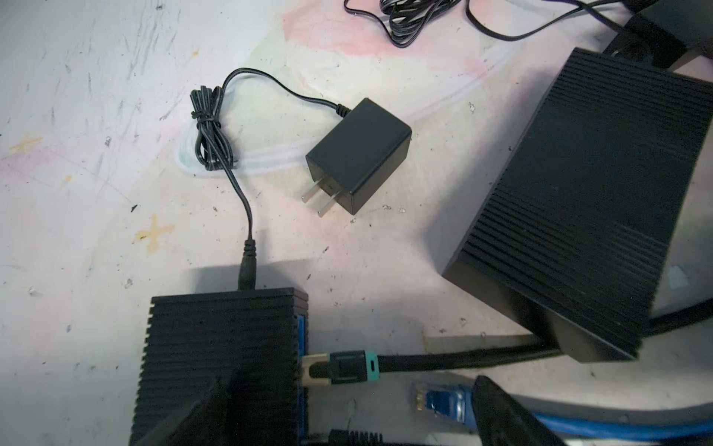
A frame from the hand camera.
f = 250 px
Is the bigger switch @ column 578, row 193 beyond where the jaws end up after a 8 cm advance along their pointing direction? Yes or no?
no

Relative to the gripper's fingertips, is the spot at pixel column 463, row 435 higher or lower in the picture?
lower

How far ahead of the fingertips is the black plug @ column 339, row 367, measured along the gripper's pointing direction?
1.2 cm

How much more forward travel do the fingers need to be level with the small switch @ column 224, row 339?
1.6 cm

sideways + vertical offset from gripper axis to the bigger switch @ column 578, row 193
10.4 cm right, 5.7 cm up

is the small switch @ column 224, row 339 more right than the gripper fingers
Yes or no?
no

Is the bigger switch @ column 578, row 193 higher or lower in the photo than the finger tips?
higher

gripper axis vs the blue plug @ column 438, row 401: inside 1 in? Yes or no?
no

